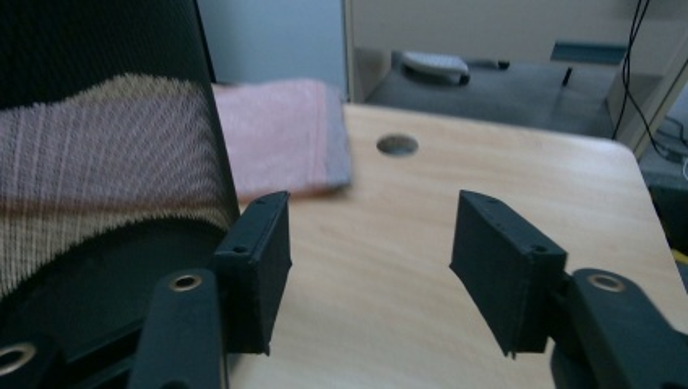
Pixel (258,78) is how far from the camera?
185.1 centimeters.

Pixel (309,352) is how far from the camera?
23.5 centimeters.

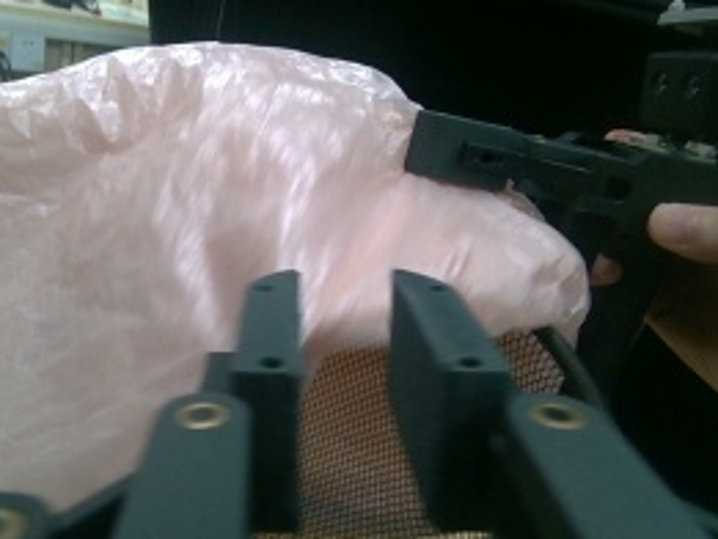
Pixel (177,446) is how far from the camera?
6.3 centimeters.

Pixel (353,9) is how far from the camera?
140.4 centimeters.

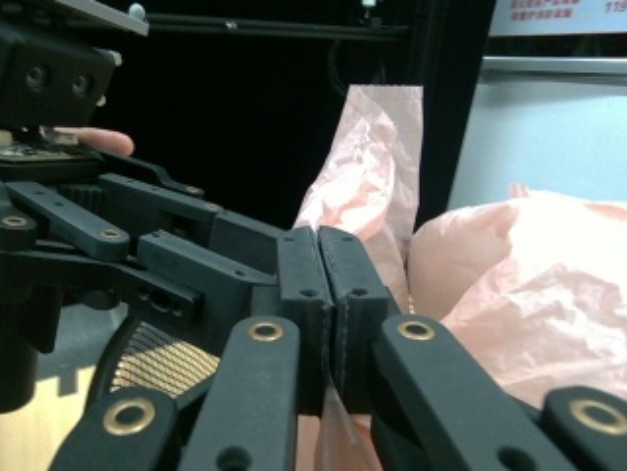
Pixel (535,77) is how far from the camera?
153.1 centimeters.

Pixel (212,307) is how far from the camera?
12.9 centimeters.

